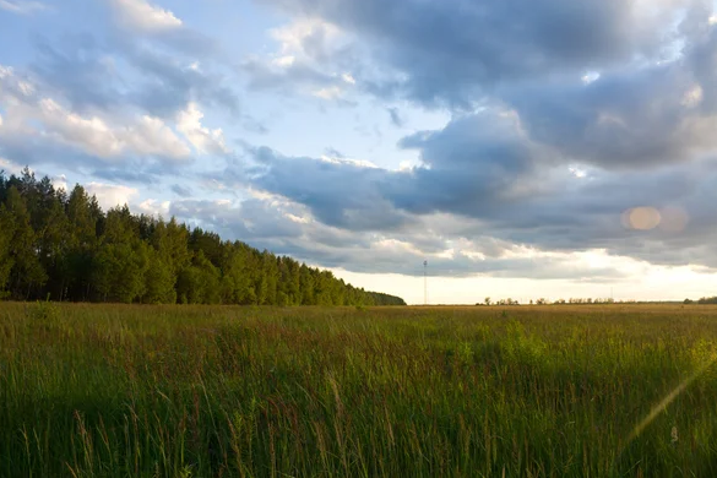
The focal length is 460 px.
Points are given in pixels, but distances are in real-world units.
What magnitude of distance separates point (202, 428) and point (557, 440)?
8.13 ft

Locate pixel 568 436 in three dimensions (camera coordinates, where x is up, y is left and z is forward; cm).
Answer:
(-136, -144, 313)

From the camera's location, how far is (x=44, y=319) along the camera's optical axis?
9.50 meters

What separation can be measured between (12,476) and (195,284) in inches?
2196

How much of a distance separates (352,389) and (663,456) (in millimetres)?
2334

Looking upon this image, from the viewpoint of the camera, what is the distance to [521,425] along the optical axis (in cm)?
325

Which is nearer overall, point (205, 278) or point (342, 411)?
point (342, 411)

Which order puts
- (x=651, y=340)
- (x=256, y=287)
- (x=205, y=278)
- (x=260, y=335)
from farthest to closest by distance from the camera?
(x=256, y=287) > (x=205, y=278) > (x=651, y=340) > (x=260, y=335)

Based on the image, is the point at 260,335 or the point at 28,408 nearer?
the point at 28,408

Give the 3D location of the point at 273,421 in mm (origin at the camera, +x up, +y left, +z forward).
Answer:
(-1377, 640, 3463)

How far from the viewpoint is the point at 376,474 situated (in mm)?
2567

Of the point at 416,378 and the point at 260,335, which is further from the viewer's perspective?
the point at 260,335

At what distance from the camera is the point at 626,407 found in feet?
13.6

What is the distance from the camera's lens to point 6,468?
10.2 ft

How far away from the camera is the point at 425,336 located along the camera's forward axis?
10.0m

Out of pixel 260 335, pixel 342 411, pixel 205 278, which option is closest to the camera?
pixel 342 411

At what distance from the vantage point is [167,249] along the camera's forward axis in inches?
2226

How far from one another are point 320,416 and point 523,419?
1.47 m

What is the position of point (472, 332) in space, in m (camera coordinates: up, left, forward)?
(-2.12, -2.57, 10.31)

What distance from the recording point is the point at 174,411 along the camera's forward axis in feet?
11.9

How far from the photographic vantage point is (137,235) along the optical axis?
2401 inches

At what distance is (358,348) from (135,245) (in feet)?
169

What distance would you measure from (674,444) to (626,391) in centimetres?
184
